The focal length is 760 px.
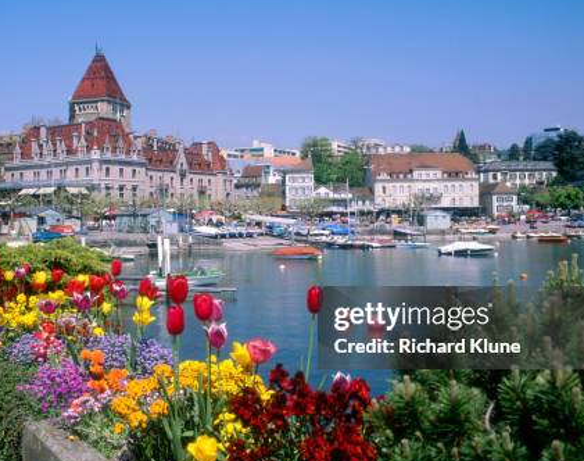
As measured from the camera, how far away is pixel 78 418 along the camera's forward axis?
5.10m

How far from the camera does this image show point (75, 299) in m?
6.30

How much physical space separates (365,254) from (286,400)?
75308 mm

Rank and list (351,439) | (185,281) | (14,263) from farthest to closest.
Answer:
(14,263), (185,281), (351,439)

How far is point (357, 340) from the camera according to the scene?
370 centimetres

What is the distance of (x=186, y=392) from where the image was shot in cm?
491

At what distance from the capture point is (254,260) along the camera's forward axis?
70.3 meters

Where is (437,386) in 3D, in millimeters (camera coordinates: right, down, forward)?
(563, 605, 3013)

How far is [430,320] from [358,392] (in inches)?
17.7

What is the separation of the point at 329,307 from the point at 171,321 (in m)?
0.88

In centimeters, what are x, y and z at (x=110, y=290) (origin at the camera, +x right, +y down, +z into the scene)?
(-194, 65, 806)

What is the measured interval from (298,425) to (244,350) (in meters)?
0.70

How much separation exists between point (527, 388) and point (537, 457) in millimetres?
235

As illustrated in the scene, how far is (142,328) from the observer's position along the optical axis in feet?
18.4

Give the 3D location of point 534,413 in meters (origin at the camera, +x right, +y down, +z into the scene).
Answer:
(0.80, 0.60, 2.60)

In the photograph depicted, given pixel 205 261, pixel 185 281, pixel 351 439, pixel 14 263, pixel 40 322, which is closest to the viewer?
pixel 351 439

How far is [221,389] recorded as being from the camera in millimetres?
4458

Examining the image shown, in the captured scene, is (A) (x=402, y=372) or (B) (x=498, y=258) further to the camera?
(B) (x=498, y=258)

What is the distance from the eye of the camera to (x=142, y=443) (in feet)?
14.3

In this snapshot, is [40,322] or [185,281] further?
[40,322]

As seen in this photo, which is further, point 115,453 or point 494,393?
point 115,453

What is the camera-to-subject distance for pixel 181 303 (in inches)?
178

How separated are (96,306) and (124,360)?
3.62 feet
